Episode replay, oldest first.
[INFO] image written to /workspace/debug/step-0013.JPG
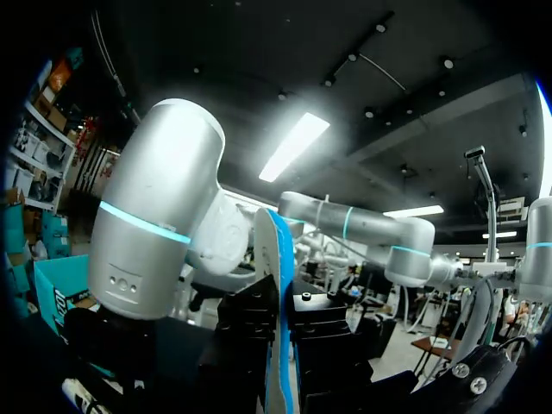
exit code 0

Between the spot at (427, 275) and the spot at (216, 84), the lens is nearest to the spot at (427, 275).
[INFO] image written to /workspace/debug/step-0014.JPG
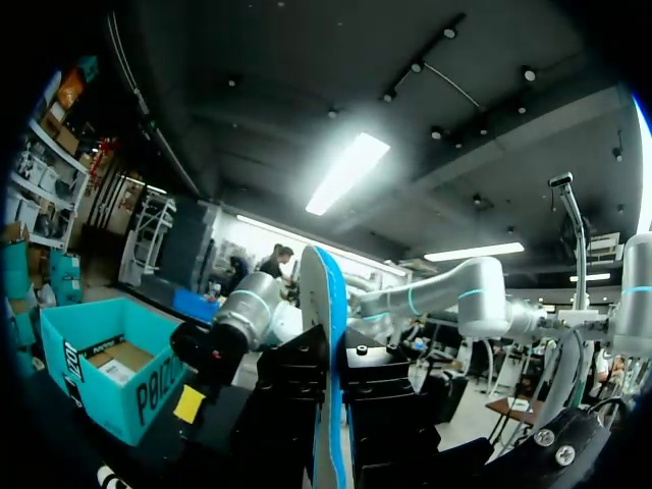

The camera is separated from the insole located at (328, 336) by 0.09 m.
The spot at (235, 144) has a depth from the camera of 2.76 m.
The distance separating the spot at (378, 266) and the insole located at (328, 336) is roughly 4.78 m.
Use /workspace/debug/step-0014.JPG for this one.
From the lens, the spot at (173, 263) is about 1.44 m away.
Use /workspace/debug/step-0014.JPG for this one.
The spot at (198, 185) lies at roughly 3.67 m from the camera.
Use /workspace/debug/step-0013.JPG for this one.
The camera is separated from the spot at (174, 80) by 1.75 m.
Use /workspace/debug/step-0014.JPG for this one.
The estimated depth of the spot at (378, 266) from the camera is 4.75 m.
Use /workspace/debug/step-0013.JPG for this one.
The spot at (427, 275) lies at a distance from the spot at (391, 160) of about 2.66 m.
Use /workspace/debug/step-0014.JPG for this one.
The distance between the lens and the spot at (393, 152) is 2.25 m.
